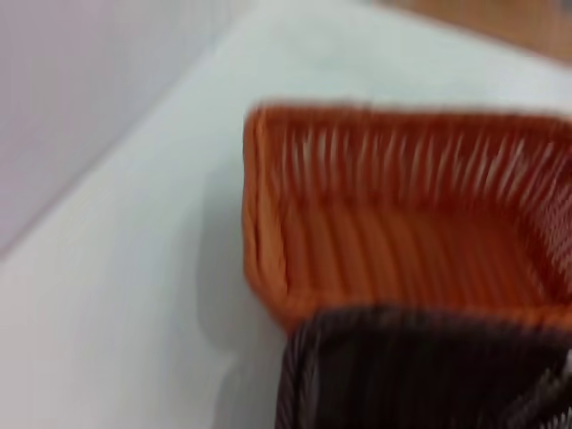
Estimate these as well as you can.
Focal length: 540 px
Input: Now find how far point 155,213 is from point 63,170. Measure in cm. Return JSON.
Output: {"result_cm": 9.4}
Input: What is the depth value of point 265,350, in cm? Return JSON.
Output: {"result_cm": 45.6}
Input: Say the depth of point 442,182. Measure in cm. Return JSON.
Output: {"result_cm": 56.7}
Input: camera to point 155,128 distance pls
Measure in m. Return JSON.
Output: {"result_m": 0.612}
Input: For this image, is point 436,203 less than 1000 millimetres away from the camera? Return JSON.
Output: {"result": true}
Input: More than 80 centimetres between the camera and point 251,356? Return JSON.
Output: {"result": false}
